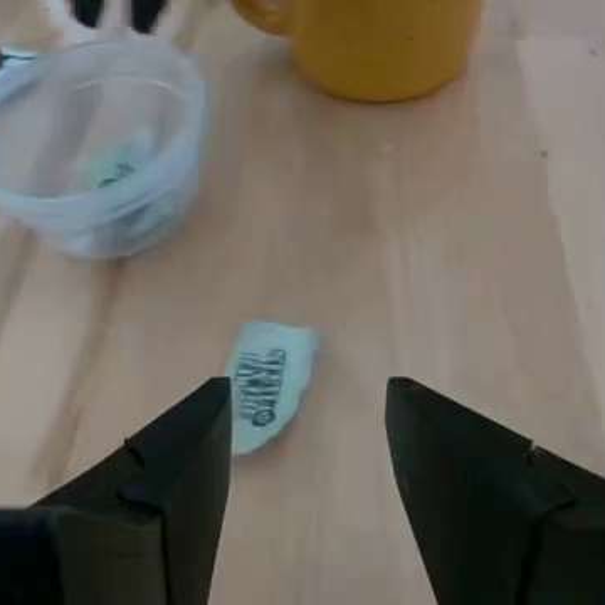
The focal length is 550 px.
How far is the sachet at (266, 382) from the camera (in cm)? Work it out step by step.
Physical span: about 5.2 cm
Edges: (252, 451), (279, 322)
Span in pixels = sqrt((279 - 252)^2 + (451 - 322)^2) = 132 px
Depth = focal length * physical span / span in pixels = 550 * 5.2 / 132 = 21.7 cm
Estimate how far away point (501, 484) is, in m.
0.066
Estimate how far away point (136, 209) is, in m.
0.216
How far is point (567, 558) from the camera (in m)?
0.054
